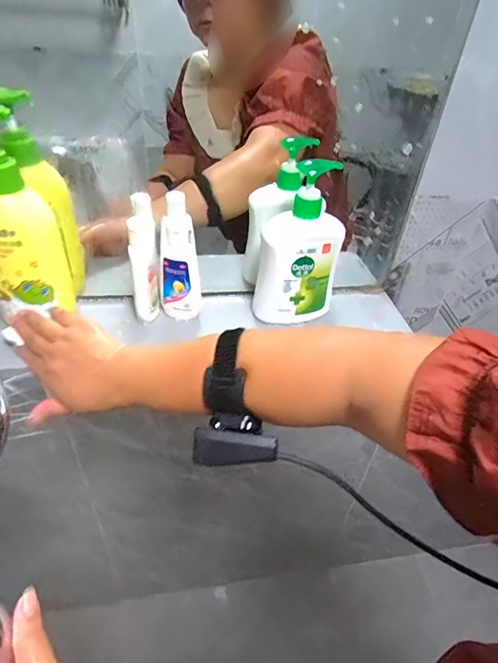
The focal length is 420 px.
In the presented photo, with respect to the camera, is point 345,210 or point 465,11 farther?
point 345,210

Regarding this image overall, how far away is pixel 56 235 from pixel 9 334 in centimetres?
11.5

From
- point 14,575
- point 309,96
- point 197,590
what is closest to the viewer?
point 309,96

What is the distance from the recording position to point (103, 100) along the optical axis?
1.51 metres

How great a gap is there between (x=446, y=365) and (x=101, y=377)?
28.7 centimetres

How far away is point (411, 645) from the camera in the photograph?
1.15m

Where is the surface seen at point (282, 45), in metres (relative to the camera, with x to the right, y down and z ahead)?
(0.065, -0.557, 0.810)

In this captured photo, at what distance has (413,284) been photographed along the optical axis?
0.62 meters

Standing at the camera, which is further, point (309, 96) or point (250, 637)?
point (250, 637)

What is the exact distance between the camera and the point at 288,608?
1203 mm

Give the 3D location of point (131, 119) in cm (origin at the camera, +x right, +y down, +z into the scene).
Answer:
(-43.1, -77.9, 152.8)

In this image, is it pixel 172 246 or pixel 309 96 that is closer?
pixel 172 246

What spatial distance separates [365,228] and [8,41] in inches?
61.93

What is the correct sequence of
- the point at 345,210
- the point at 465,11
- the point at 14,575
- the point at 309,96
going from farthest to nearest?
the point at 14,575
the point at 309,96
the point at 345,210
the point at 465,11

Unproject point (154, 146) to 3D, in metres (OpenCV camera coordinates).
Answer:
(-0.341, -0.666, 1.496)

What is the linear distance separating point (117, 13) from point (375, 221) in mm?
1313

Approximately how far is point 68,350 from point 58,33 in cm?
151.2

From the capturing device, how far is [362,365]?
295mm

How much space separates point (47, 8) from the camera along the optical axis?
1351mm

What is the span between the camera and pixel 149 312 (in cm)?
48.9

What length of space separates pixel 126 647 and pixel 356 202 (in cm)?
119.4

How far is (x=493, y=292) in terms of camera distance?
2.175 ft

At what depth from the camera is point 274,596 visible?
1203 mm
